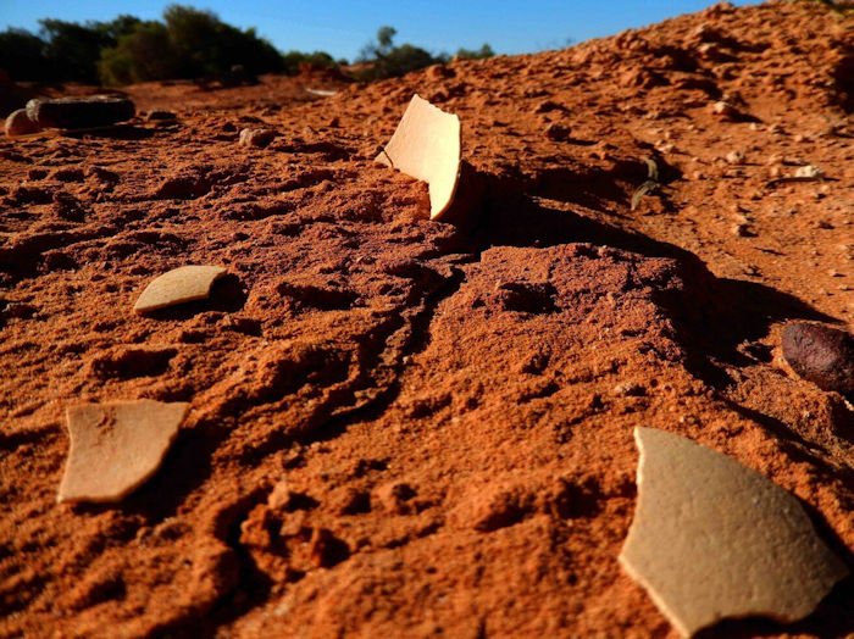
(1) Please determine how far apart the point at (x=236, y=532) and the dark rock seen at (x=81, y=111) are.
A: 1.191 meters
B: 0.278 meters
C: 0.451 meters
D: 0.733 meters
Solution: B
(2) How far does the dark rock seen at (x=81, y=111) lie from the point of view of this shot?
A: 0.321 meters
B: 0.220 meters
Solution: A
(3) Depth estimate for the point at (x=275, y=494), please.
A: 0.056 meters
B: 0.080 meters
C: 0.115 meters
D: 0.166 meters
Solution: C
